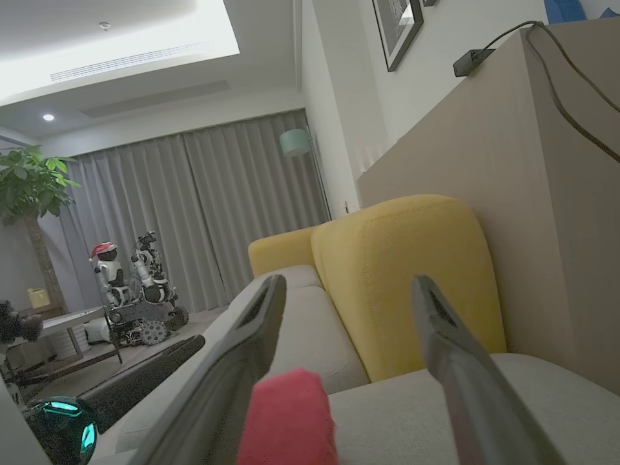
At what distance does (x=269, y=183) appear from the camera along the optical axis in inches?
153.30

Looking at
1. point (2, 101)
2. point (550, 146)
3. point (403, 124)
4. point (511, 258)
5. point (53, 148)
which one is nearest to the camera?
point (550, 146)

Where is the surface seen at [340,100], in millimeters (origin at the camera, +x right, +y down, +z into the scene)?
(187, -800, 1997)

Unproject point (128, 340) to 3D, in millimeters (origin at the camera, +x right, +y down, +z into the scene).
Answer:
(-1582, 952, 2886)

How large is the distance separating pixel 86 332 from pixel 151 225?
4.186 ft

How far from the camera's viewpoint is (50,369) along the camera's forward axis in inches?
106.32

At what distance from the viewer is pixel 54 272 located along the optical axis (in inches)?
126.33

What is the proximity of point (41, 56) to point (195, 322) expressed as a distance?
249.3 cm

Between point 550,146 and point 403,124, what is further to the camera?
point 403,124

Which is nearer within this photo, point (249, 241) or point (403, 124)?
point (403, 124)

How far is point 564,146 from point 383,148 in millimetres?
1551

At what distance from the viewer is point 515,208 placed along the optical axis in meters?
0.566

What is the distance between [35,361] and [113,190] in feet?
6.240

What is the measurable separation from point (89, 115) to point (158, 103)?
694 mm

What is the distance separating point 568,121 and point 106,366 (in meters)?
2.972

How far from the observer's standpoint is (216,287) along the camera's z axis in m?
3.844

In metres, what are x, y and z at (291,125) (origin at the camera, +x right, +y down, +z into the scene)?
(-0.207, -1.259, 3.935)

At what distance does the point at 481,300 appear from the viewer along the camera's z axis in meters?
0.630

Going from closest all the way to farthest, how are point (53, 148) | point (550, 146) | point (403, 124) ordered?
point (550, 146)
point (403, 124)
point (53, 148)

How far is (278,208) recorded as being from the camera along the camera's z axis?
3.886m

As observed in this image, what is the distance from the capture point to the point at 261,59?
10.816 ft

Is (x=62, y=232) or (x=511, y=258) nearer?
(x=511, y=258)

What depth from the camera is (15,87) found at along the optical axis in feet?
9.496
